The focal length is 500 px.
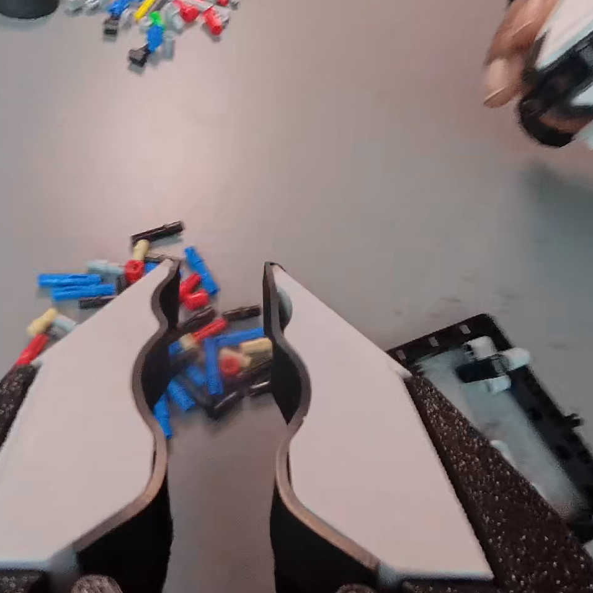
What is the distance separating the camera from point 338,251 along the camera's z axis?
0.240m

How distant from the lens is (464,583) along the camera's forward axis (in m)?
0.064

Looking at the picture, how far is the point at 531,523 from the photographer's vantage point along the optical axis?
7.3cm

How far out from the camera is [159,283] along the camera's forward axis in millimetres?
118

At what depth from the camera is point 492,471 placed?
8.0 centimetres

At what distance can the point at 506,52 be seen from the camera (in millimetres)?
211

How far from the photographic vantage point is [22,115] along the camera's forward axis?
230mm

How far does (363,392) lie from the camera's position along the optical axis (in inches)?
3.64

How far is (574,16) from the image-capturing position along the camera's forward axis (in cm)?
15.6
